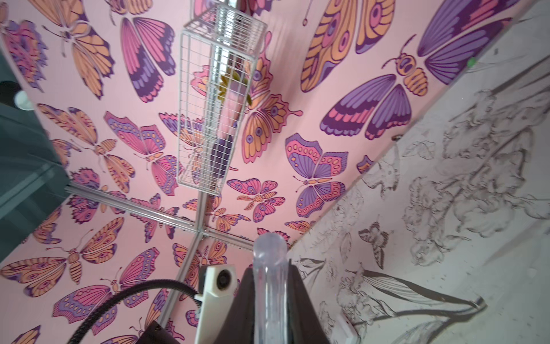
(1) How far are the surface at (49, 326) and the surface at (446, 113) from each other?
a) 110.3cm b) 224.3cm c) 54.3cm
Solution: a) 110.3cm
(2) distance the surface at (288, 235) and the surface at (469, 104)
a) 31.6cm b) 7.1cm c) 66.7cm d) 15.0cm
Solution: c) 66.7cm
(3) what is the distance from camera to the surface at (92, 186) minus the distance to the surface at (469, 104)
a) 324.4cm b) 175.0cm c) 94.4cm d) 50.9cm
Solution: d) 50.9cm
(4) Find the distance between the surface at (49, 326) and the camera.
a) 28.5cm b) 56.9cm
Solution: b) 56.9cm
